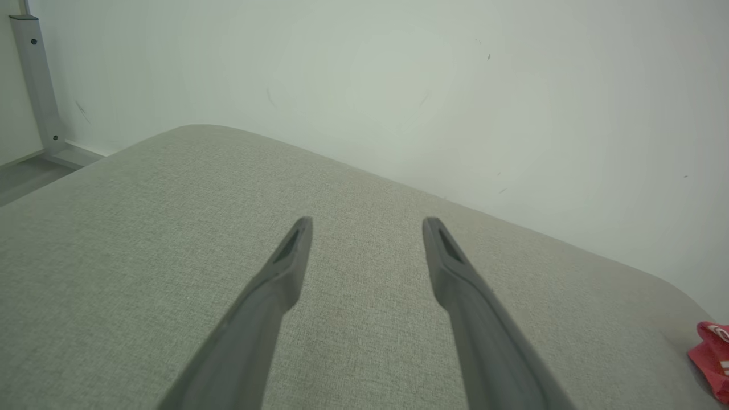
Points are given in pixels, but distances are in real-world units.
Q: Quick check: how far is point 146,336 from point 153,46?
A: roughly 0.639 meters
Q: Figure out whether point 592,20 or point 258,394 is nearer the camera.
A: point 258,394
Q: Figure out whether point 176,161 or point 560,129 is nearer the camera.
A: point 176,161
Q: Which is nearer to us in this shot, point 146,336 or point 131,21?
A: point 146,336
